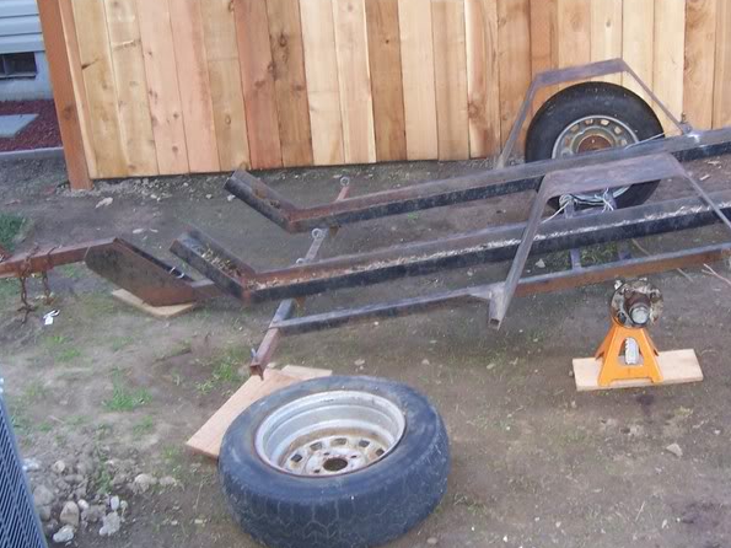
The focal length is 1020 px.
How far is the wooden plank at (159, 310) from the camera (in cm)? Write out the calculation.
Opposite edges: (111, 292), (192, 309)
Physical span ≈ 29.4 cm
Span in the image = √((192 − 111)² + (309 − 292)²) = 83 px
Distance = focal length × physical span ÷ span in the image = 1020 × 29.4 ÷ 83 = 361.3 cm
